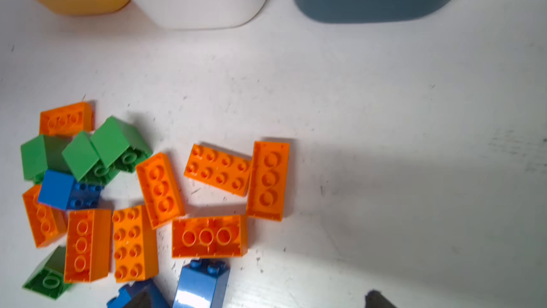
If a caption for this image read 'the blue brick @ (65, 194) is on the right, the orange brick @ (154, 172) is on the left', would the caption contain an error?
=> Yes
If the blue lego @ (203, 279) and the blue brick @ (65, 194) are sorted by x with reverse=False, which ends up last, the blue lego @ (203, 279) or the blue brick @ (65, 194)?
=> The blue lego
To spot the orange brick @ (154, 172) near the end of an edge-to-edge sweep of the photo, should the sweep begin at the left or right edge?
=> Right
